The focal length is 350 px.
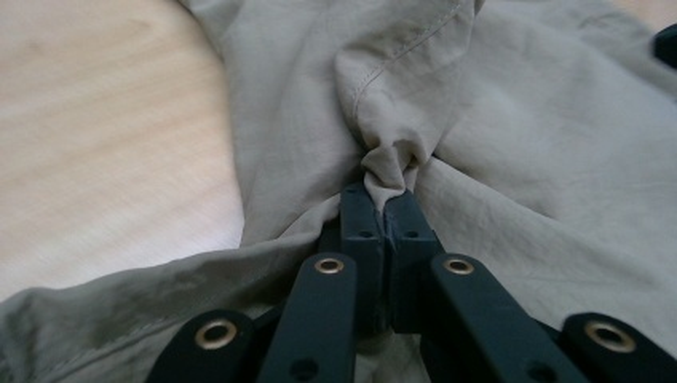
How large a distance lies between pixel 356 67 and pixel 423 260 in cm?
6.6

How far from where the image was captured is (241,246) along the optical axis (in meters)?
0.092

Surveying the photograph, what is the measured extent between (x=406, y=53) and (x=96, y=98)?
11.7 cm

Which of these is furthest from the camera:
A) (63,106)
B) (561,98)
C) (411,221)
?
(561,98)

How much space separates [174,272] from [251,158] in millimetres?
41

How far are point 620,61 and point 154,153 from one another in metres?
0.234

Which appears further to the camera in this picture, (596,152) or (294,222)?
(596,152)

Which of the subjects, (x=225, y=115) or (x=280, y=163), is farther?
(x=225, y=115)

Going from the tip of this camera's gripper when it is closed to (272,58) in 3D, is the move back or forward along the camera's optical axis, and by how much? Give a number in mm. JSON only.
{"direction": "forward", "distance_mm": 25}

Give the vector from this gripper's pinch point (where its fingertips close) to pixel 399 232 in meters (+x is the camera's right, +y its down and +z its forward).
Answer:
(0.004, 0.002, -0.034)

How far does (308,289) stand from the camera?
0.208ft

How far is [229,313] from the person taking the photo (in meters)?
0.061

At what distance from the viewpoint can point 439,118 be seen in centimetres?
12.1

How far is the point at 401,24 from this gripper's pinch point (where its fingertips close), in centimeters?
6.4

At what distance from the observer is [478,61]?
6.66 inches

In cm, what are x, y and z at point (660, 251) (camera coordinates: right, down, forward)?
(10.2, 1.9, 10.9)

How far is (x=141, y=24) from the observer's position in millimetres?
158

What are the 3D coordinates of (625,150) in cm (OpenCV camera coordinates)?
(12.1, -1.7, 14.5)

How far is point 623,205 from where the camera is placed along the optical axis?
0.406 feet

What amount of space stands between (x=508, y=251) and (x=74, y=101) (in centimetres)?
16.1

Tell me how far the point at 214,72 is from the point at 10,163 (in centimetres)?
7.6

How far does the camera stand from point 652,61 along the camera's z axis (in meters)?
0.183

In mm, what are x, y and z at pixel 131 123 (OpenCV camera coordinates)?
(-77, -25, 128)

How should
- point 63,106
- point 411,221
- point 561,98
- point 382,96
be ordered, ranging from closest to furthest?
point 411,221 → point 382,96 → point 63,106 → point 561,98

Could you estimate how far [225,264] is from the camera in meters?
0.083

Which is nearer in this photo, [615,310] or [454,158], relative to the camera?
[615,310]

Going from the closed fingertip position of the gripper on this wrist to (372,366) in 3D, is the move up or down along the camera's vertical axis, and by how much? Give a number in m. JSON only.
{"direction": "down", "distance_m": 0.032}
